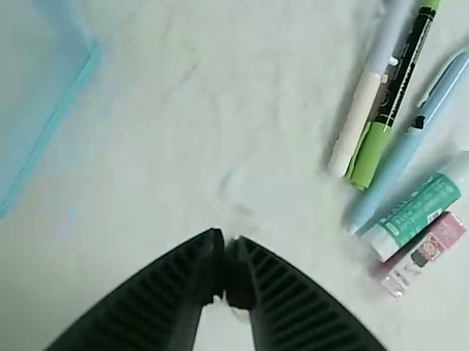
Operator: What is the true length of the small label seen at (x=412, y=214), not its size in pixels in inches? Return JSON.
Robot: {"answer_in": 1.7}
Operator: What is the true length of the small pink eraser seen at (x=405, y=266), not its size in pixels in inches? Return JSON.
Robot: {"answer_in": 2.2}
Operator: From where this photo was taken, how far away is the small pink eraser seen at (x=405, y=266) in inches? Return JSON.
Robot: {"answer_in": 10.3}
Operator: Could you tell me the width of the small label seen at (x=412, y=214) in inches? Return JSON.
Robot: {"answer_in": 0.7}
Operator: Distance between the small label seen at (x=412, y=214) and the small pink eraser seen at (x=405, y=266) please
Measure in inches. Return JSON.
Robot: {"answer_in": 1.2}
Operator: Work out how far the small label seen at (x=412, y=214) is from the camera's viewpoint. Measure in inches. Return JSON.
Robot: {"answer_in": 10.1}
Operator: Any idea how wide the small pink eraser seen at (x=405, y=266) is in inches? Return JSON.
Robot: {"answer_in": 0.6}
